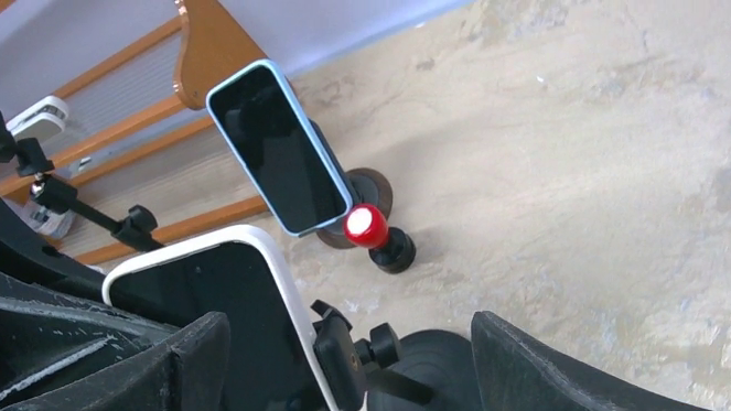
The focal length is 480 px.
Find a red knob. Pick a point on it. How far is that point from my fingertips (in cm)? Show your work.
Where the fingertips would meet: pixel (349, 321), depth ≈ 15.0 cm
Red knob: pixel (364, 225), depth ≈ 39.8 cm
Forward = object depth - fingertip depth = 39.8 - 15.0 = 24.8 cm
Right of the fingertips ≈ 0.9 cm
Down from the fingertips ≈ -5.4 cm
Total distance = sqrt(forward^2 + right^2 + down^2) = sqrt(24.8^2 + 0.9^2 + (-5.4)^2) = 25.4 cm
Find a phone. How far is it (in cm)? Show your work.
Pixel: (259, 118)
Edge pixels: (234, 75), (326, 225)
Size in the image = sqrt((326 - 234)^2 + (225 - 75)^2) = 176 px
Actual size ≈ 15.0 cm
Depth = focal length * actual size / size in the image = 480 * 15.0 / 176 = 40.9 cm
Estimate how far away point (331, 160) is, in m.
0.42
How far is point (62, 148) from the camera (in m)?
0.60
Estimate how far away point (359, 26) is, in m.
0.61
